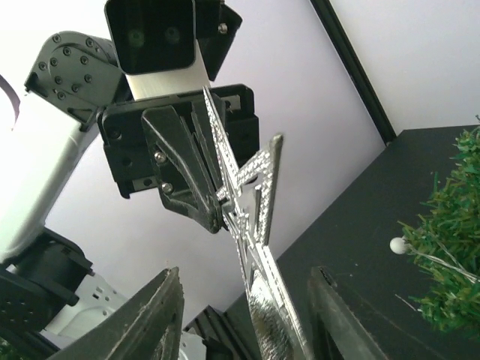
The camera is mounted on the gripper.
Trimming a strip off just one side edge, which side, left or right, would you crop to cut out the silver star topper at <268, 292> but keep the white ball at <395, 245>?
left
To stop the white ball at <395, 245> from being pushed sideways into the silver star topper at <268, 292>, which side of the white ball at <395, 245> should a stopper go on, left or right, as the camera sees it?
left
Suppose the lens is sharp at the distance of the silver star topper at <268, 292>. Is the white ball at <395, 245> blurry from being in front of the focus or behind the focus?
behind the focus
